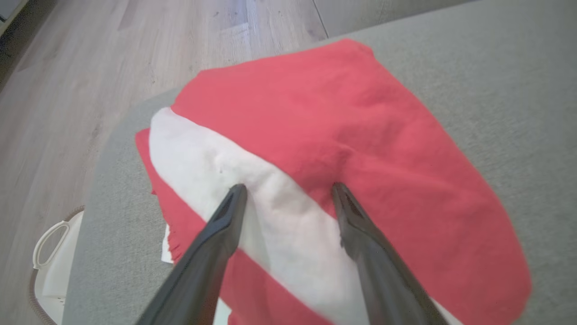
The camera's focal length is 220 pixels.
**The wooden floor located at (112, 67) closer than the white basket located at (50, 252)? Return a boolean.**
false

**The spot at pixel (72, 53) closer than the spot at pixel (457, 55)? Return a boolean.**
false

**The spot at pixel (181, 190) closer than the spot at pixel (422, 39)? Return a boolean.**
true

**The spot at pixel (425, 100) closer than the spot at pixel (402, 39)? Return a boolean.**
true

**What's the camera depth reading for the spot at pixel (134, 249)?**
~19 centimeters

